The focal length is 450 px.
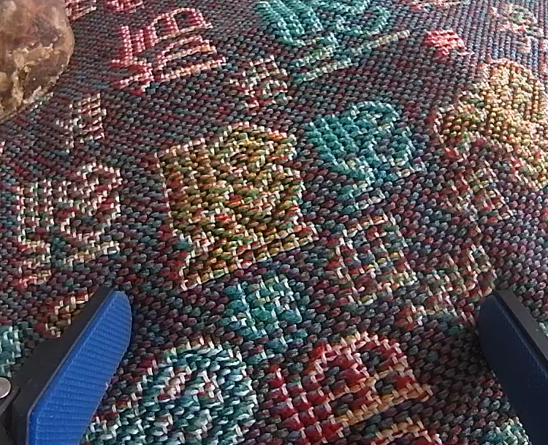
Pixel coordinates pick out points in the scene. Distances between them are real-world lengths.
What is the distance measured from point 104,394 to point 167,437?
0.066 feet

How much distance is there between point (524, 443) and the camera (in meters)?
0.091

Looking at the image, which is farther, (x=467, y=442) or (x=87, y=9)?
(x=87, y=9)

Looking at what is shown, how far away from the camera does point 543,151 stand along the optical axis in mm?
136

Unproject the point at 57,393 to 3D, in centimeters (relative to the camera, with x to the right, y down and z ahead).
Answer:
(-4.2, 3.4, 7.6)

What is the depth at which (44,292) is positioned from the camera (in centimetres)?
12.2

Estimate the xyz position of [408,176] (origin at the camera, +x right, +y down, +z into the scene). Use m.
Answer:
(0.042, -0.014, 0.135)

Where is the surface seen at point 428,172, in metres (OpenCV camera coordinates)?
(0.049, -0.015, 0.135)

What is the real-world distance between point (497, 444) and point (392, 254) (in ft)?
0.198

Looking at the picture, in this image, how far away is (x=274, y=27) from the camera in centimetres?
17.6

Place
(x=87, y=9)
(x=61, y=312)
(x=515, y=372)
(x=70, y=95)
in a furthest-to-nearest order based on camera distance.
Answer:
(x=87, y=9)
(x=70, y=95)
(x=61, y=312)
(x=515, y=372)

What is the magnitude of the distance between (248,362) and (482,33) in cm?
16.5

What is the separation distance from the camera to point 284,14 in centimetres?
18.1

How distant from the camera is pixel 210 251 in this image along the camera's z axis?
12.7 centimetres

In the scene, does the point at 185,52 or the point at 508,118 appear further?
the point at 185,52

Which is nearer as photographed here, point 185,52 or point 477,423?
point 477,423

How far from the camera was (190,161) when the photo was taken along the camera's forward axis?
0.143 meters

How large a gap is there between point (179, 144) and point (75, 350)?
8.2 cm

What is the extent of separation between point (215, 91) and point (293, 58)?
0.111 ft

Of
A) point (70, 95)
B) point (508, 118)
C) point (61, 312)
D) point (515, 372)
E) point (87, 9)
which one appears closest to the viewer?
point (515, 372)

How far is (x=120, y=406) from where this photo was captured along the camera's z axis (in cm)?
10.6

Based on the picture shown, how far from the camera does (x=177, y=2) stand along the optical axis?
19.4 centimetres
